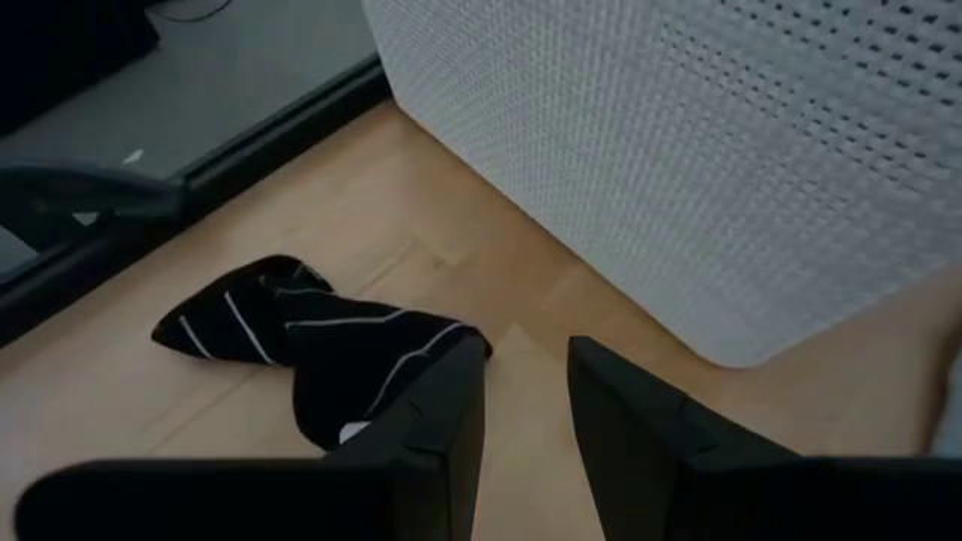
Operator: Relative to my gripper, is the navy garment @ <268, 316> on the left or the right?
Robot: left
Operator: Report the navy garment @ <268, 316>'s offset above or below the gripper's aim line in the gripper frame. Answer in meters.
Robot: 0.035m down
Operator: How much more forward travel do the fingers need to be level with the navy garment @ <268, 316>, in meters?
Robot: about 0.099m
